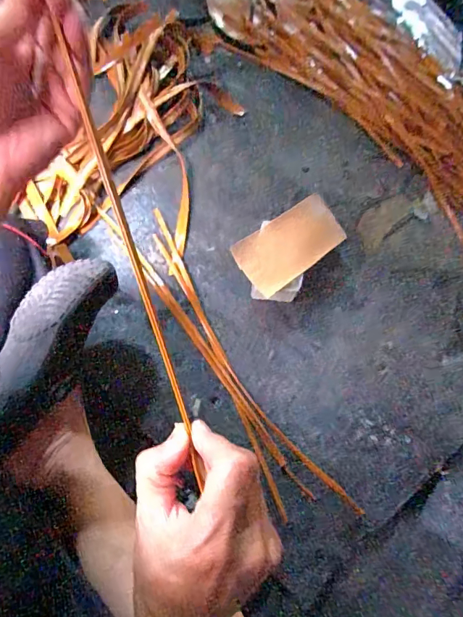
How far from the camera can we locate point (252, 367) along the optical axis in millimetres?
609

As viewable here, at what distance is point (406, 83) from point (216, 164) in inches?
14.21

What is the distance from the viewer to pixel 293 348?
24.58 inches

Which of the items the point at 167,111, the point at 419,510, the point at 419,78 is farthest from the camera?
the point at 419,78

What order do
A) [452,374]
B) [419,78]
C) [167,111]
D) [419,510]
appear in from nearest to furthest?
[419,510], [452,374], [167,111], [419,78]

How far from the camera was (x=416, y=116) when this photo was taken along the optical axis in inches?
32.08

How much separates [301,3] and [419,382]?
0.721 meters

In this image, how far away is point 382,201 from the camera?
759 millimetres

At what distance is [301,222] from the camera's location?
633mm

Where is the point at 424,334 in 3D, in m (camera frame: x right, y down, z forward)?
(0.270, 0.043, 0.664)

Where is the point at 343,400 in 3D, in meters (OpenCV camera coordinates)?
(0.146, 0.129, 0.596)

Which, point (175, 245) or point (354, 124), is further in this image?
point (354, 124)

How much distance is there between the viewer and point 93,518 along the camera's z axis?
1.412 ft

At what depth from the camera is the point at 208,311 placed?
64.0 centimetres

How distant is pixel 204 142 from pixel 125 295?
0.992ft

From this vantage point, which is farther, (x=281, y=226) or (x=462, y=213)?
(x=462, y=213)

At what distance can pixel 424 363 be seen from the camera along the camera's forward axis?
63.8 centimetres

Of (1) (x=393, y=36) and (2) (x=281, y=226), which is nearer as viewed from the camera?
(2) (x=281, y=226)

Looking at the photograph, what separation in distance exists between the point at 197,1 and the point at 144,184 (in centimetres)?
41.1

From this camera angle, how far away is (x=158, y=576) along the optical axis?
208 mm

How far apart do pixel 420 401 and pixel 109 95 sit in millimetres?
683

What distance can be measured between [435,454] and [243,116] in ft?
2.006

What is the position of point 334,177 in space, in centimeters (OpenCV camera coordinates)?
(15.5, -19.9, 74.5)
